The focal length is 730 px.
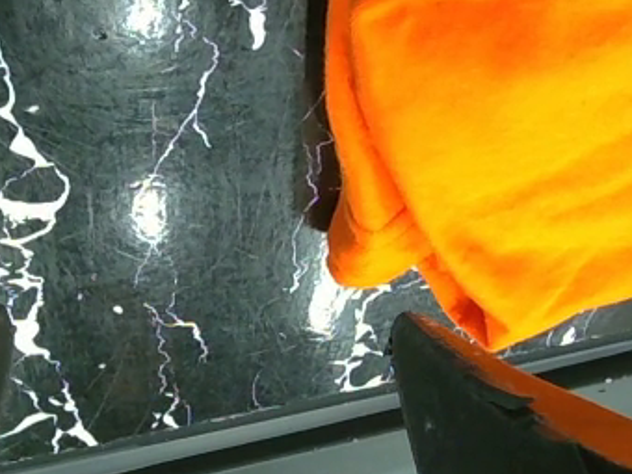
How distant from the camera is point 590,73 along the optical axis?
0.616 feet

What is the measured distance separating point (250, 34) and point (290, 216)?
0.225 feet

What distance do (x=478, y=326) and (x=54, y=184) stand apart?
0.147 metres

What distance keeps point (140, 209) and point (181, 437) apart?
5.31 inches

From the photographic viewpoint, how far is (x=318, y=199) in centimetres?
23.4

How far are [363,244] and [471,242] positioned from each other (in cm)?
3.5

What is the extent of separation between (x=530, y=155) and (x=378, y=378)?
14.9 centimetres

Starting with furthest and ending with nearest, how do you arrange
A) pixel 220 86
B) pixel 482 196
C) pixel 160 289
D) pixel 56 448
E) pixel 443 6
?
1. pixel 56 448
2. pixel 160 289
3. pixel 482 196
4. pixel 220 86
5. pixel 443 6

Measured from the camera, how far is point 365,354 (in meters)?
0.308

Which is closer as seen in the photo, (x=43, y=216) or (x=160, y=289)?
(x=43, y=216)

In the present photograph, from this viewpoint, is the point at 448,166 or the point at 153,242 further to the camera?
the point at 153,242

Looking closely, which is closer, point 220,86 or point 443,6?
point 443,6

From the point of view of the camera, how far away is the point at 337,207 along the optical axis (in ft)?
0.738

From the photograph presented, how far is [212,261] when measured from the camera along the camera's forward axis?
235mm

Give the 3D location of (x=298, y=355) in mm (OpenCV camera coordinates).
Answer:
(-8, 47, 291)

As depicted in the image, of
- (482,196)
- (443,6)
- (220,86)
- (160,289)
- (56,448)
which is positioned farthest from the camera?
(56,448)

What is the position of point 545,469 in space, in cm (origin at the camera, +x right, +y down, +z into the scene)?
(2.7, 2.7, 9.0)

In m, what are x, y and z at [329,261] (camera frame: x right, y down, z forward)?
(0.004, 0.008, 0.232)

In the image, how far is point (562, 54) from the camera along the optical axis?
0.179 meters

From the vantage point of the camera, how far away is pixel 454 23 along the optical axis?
0.164 metres

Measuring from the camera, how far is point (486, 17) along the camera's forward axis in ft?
0.546

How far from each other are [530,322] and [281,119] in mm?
114

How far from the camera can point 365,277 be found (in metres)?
0.229
